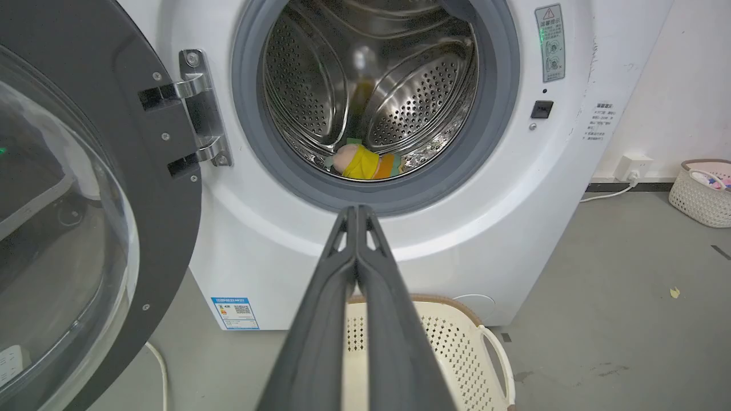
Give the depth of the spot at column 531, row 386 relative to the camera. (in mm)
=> approximately 517 millimetres
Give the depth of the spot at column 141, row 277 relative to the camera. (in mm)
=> approximately 295 millimetres
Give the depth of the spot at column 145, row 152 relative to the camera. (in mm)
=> approximately 269 millimetres
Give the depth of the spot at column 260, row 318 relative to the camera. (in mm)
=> approximately 556 millimetres
